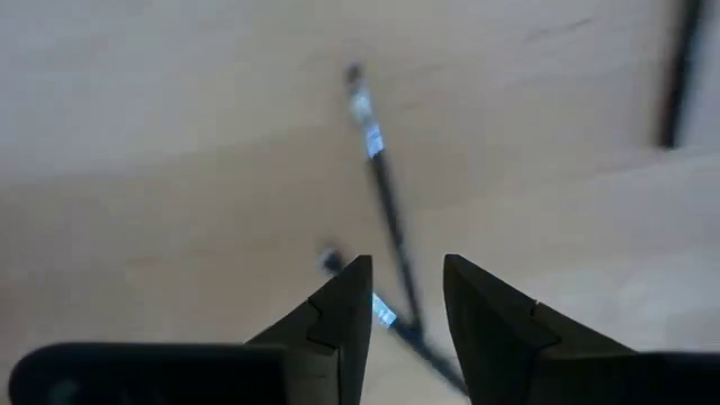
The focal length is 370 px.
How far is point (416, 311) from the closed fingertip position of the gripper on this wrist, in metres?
0.097

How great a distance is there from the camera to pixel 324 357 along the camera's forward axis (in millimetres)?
50

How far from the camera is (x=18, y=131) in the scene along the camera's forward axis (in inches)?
5.96

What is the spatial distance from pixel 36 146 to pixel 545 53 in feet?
0.714

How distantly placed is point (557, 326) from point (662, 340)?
0.703 ft

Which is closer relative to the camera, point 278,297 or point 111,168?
point 111,168

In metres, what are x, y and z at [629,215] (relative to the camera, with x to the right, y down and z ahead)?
(0.132, 0.004, 0.180)

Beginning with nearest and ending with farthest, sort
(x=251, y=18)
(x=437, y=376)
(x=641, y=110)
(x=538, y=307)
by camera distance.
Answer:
(x=538, y=307) → (x=251, y=18) → (x=641, y=110) → (x=437, y=376)

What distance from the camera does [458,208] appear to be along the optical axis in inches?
6.87

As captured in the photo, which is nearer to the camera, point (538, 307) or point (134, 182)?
point (538, 307)

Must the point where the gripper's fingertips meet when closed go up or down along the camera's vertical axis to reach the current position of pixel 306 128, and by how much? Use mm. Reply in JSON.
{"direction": "up", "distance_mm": 52}

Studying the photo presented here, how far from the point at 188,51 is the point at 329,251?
105 millimetres

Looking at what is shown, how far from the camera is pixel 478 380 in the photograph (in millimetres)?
79

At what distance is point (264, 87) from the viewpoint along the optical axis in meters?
0.150

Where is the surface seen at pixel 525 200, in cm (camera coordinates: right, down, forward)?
(7.8, -0.3, 17.4)

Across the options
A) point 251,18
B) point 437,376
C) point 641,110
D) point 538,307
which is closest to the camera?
point 538,307

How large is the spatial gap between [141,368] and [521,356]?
0.056m

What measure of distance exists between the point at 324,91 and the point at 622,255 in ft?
0.567

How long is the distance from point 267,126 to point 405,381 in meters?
0.165

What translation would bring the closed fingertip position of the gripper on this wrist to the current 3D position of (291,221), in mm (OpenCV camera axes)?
(-44, -12, 64)

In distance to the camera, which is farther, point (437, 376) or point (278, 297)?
point (437, 376)

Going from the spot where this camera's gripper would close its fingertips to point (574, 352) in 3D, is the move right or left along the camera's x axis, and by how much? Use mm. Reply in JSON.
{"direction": "right", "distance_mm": 22}

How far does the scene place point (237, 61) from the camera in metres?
0.145

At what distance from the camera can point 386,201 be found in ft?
0.563

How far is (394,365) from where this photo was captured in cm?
21.1

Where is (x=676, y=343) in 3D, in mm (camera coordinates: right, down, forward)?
(186, 82, 215)

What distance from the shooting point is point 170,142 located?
156mm
